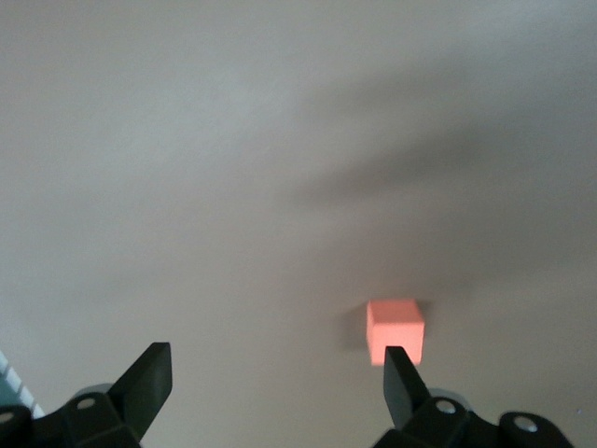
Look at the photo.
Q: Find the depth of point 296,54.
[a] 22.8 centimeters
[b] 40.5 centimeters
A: [b] 40.5 centimeters
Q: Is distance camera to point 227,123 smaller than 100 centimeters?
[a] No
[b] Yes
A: [b] Yes
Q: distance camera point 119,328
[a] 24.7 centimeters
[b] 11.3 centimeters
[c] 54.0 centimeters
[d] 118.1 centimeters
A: [c] 54.0 centimeters
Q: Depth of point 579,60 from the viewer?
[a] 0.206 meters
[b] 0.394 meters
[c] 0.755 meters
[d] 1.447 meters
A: [b] 0.394 meters
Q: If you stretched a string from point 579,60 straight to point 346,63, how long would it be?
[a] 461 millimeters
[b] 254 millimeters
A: [b] 254 millimeters
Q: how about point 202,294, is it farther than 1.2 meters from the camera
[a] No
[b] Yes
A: [a] No
